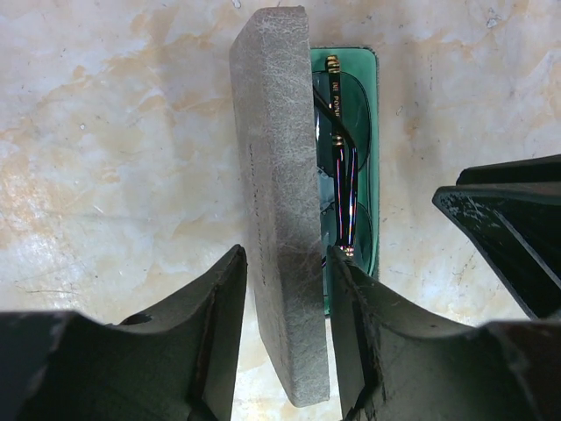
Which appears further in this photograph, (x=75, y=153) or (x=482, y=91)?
(x=482, y=91)

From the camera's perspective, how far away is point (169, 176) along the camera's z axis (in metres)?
0.189

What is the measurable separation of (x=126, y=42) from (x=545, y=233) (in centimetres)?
21.2

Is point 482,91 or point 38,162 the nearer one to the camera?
point 38,162

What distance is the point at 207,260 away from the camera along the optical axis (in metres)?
0.206

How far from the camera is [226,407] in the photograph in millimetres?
98

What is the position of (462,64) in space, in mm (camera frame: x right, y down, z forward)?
(116, -96, 222)

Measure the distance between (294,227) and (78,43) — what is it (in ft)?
0.467

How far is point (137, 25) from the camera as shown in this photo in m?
0.170

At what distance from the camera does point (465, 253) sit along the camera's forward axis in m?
0.258

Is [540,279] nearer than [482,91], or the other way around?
[540,279]

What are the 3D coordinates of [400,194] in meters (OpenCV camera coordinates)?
(0.078, -0.011, 0.231)

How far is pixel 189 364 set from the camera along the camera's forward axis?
6.2 centimetres

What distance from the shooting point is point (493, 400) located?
0.034 metres

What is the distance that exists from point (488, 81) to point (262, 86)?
7.65 inches

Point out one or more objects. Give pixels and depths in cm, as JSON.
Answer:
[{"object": "table", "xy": [114, 158], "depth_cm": 18.0}]

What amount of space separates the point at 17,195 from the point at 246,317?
0.471ft

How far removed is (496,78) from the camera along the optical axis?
232mm
